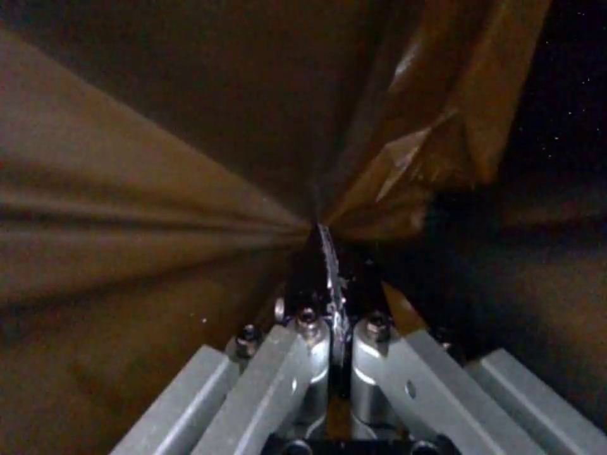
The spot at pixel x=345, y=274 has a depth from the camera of 11.2 centimetres.
